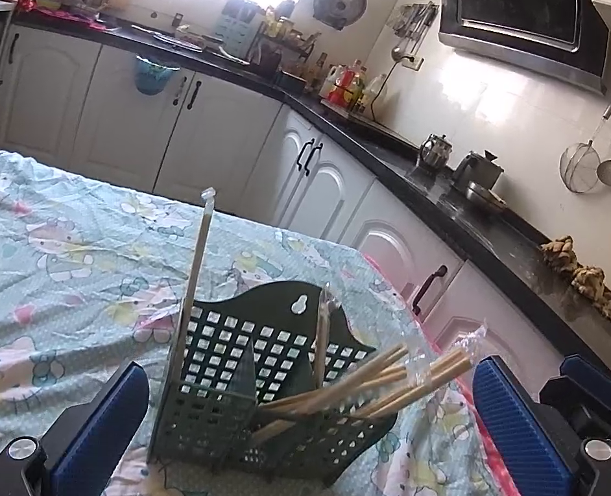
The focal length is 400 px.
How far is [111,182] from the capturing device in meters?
1.592

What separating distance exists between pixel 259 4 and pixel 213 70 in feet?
2.315

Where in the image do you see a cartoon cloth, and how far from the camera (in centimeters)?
(1, 312), 30.3 centimeters

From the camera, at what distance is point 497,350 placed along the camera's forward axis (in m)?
0.630

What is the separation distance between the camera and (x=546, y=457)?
6.8 centimetres

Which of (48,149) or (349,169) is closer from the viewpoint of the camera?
(349,169)

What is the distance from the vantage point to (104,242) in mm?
480

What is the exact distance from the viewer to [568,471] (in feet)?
0.200

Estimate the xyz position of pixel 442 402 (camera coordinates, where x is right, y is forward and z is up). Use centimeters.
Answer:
(19.2, 50.5, -21.5)

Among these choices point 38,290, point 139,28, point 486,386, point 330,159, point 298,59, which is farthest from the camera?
point 298,59

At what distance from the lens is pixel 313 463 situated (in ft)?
1.005

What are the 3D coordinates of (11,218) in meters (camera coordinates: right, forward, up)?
(-0.386, 0.421, 0.042)

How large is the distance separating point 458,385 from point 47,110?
65.86 inches

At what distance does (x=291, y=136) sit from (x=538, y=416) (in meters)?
1.534

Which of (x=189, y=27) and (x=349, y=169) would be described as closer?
(x=349, y=169)

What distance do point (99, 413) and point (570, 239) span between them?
3.673 feet

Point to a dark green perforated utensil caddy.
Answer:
(266, 397)

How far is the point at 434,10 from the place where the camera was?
1.746 metres

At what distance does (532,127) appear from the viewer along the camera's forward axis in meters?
1.202
